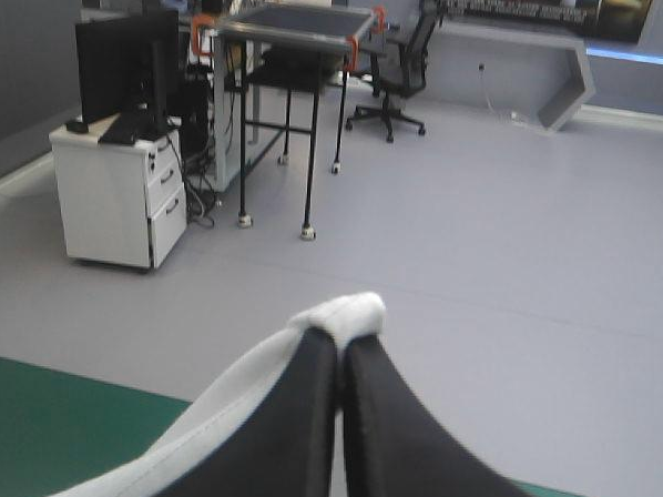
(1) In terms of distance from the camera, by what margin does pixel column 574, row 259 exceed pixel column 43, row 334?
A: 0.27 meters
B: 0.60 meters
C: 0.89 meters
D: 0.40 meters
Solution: C
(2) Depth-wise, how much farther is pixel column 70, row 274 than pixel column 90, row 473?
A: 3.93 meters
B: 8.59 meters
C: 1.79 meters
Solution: C
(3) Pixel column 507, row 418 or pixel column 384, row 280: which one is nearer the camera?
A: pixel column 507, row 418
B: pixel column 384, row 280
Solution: A
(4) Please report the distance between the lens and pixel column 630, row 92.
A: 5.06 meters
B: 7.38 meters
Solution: A
